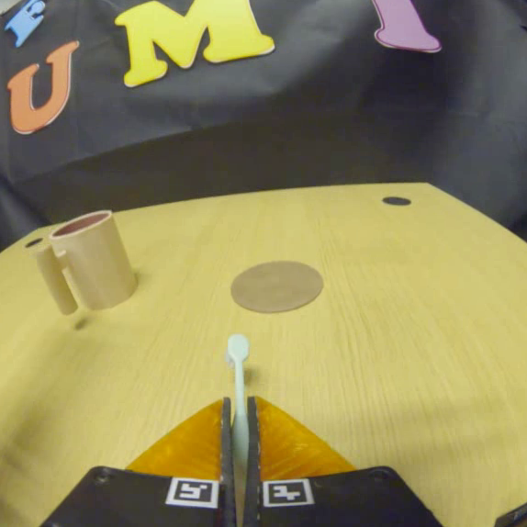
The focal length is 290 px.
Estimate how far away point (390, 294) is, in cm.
25.8
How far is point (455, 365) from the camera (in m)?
0.164
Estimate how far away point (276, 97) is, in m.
0.509
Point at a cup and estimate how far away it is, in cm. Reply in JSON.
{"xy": [93, 258], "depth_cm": 28.4}
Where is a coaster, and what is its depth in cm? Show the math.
Position in the image: (276, 285)
Opposite edges: (230, 287), (322, 287)
Apparent size = 322 - 230 = 92 px
Physical size ≈ 9.7 cm
Depth = focal length · physical size / apparent size = 290 · 9.7 / 92 = 30.6 cm
